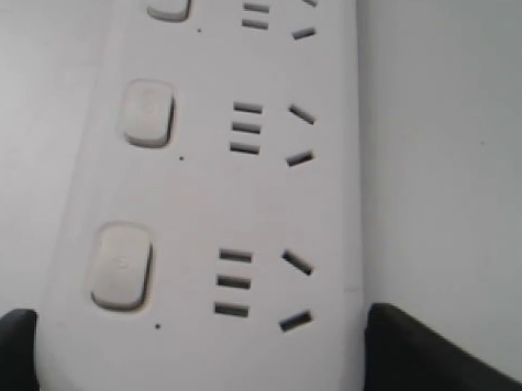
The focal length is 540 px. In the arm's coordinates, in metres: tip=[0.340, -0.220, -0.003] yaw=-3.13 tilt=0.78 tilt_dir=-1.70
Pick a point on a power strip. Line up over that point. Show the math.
Power strip: at (233, 353)
Where the gripper would land: (203, 367)
Error right in the image ~ 0.005 m
Error up in the image ~ 0.002 m
Image right, in the arm's axes = (cos(yaw), sin(yaw)) = (cos(-3.13), sin(-3.13)) = (-1.000, -0.012)
Image up, in the arm's axes = (-sin(yaw), cos(yaw)) = (0.012, -1.000)
Move = error right * image right + error up * image up = 0.005 * (-1.000, -0.012) + 0.002 * (0.012, -1.000) = (-0.005, -0.002) m
Goal = tip + move = (0.340, -0.220) + (-0.005, -0.002) = (0.335, -0.222) m
Length of the move = sqrt((-0.005)**2 + (-0.002)**2) = 0.005 m
Lined up before moving (within 0.02 m)? 0.005 < 0.02, so yes
